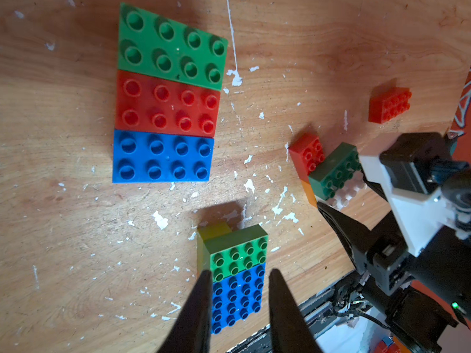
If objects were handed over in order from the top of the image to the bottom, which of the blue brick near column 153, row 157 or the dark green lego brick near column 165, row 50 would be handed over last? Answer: the blue brick
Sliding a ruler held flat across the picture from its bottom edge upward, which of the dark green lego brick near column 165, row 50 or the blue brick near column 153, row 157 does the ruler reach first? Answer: the blue brick
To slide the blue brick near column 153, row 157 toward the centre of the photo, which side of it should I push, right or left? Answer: left
